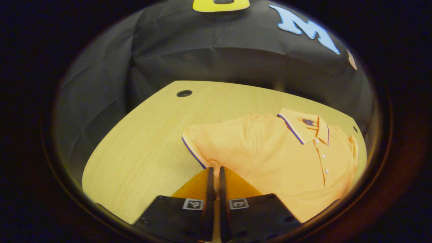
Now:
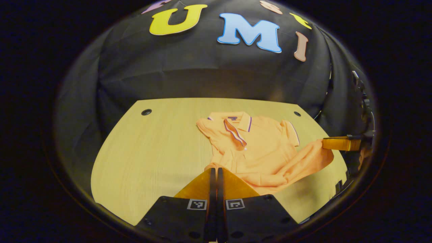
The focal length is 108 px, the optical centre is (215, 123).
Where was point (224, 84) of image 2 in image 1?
[291, 77]
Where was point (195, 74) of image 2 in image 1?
[256, 57]
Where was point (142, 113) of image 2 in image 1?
[178, 94]
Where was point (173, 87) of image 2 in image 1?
[226, 69]
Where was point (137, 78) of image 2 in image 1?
[178, 55]
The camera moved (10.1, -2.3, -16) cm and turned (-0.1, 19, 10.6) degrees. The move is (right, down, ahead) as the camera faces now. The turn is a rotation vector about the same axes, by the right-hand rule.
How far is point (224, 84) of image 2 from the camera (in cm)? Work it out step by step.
Same point in image 1: (291, 77)
Lens distortion: too large to triangulate
Depth by eye ~ 58.4 cm
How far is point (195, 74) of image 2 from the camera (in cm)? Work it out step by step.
Same point in image 1: (256, 57)
Lens distortion: too large to triangulate
Depth by eye ~ 52.9 cm
